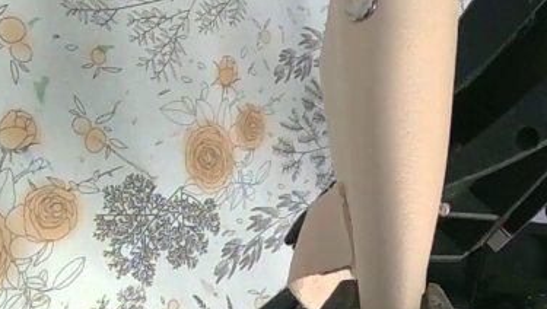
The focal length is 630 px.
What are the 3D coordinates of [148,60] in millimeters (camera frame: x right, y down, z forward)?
(-65, -50, 363)

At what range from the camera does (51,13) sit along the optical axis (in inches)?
12.70

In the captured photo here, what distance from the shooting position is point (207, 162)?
392 millimetres

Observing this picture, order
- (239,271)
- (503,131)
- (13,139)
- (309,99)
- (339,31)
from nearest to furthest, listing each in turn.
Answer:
(339,31)
(503,131)
(13,139)
(239,271)
(309,99)

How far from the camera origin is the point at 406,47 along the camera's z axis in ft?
0.37

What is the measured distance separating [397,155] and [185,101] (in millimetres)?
280

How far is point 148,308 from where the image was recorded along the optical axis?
1.156 feet

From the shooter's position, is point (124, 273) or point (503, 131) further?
point (124, 273)

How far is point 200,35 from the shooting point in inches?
15.50

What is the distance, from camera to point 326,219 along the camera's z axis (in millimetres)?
194

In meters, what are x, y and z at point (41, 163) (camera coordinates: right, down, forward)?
(-0.103, 0.005, 0.313)

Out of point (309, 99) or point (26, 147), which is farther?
point (309, 99)

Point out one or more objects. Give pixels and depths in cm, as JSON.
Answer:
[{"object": "holder", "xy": [391, 134], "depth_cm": 11.4}]

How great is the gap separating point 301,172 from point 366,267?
34.6 cm

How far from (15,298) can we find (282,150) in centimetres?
20.2

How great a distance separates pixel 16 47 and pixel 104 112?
0.05 meters

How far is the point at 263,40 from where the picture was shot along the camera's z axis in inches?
17.20

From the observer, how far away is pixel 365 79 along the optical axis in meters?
0.12
